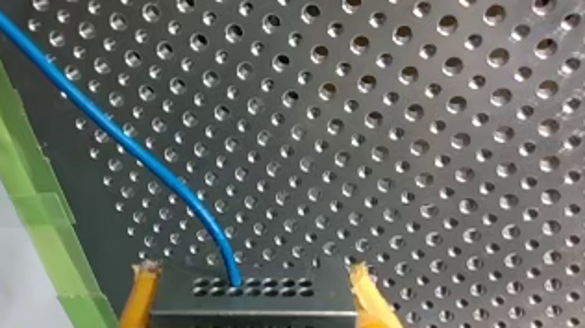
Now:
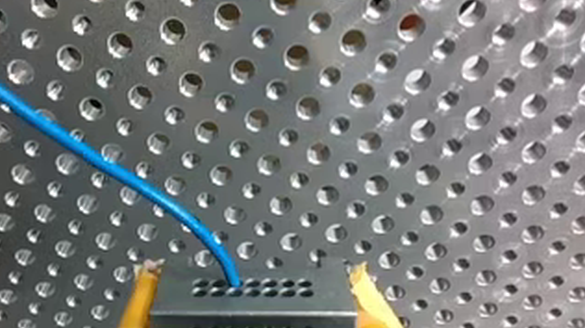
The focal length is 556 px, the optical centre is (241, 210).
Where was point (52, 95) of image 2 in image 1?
[309, 115]
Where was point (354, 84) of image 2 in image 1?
[543, 118]
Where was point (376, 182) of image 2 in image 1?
[550, 194]
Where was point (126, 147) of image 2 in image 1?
[354, 154]
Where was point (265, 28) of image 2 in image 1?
[478, 75]
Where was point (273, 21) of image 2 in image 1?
[485, 71]
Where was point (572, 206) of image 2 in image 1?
out of view
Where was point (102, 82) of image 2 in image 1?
[346, 108]
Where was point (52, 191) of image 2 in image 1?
[292, 183]
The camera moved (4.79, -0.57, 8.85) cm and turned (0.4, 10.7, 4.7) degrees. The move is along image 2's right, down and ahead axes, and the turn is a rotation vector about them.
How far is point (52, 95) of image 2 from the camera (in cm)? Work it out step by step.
Same point in image 1: (309, 115)
Lens distortion: small
Corrected for the turn = (309, 115) rotated by (-0.4, -10.7, -4.7) degrees = (197, 118)
Shift in x = 197 - 52 = 145 px
Pixels from centre = 197 - 241 = -44 px
Depth = (focal length * move right - pixels from centre * move ahead) / shift = (556 * 4.79 - (-44) * 8.85) / 145 = (2663.24 - (-389.4)) / 145 = 3052.64 / 145 = 21.1 cm
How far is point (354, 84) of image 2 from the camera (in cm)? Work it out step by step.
Same point in image 1: (543, 118)
Lens distortion: small
Corrected for the turn = (543, 118) rotated by (-0.4, -10.7, -4.7) degrees = (412, 110)
Shift in x = 412 - 354 = 58 px
Pixels from centre = 412 - 241 = 171 px
Depth = (focal length * move right - pixels from centre * move ahead) / shift = (556 * 4.79 - 171 * 8.85) / 58 = (2663.24 - 1513.35) / 58 = 1149.89 / 58 = 19.8 cm
